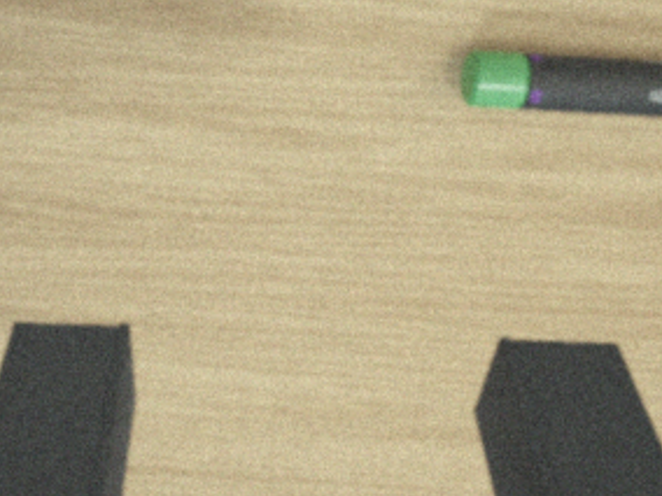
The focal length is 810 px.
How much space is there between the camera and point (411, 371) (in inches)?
10.65

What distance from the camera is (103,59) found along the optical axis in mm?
190

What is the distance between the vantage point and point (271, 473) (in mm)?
303

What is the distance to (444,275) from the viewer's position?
0.244 m

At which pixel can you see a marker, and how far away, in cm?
(644, 87), 19.3 cm

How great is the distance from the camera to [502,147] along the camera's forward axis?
0.709 feet
